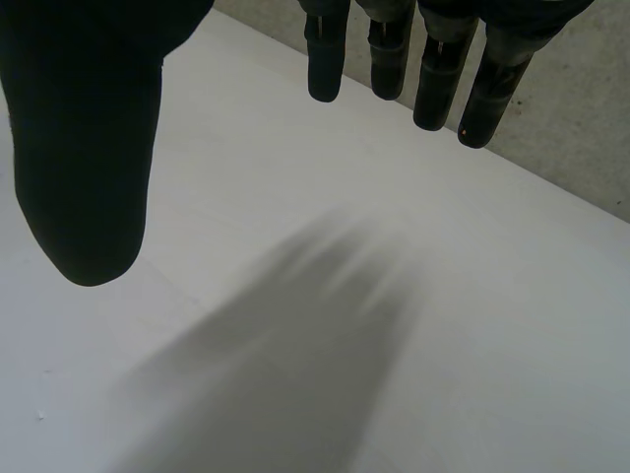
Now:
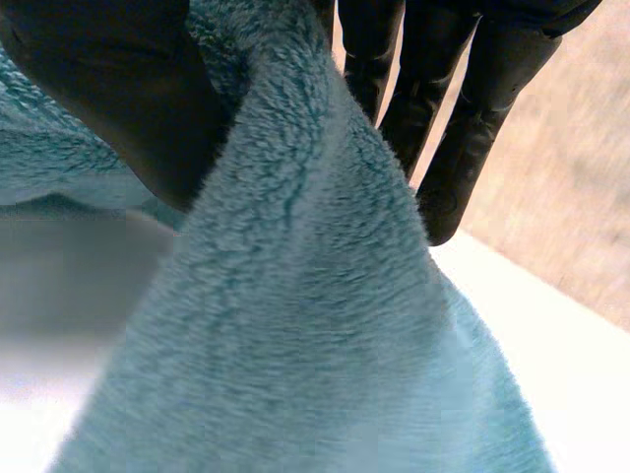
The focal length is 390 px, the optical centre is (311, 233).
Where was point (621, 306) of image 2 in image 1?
out of view
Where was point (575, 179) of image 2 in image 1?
out of view
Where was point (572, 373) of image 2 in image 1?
out of view
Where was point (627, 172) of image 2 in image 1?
out of view
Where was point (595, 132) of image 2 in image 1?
out of view
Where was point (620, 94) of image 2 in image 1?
out of view
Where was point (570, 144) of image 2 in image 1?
out of view
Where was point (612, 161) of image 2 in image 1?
out of view
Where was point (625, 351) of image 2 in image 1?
out of view
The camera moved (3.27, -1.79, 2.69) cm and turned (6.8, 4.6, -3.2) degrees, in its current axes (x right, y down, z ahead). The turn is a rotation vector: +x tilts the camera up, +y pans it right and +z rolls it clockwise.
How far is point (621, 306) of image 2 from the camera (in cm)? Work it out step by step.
In image 1: out of view, so can't triangulate
Estimated depth ≈ 51.9 cm
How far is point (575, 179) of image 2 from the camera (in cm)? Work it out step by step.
In image 1: out of view, so can't triangulate
Estimated depth ≈ 50.8 cm
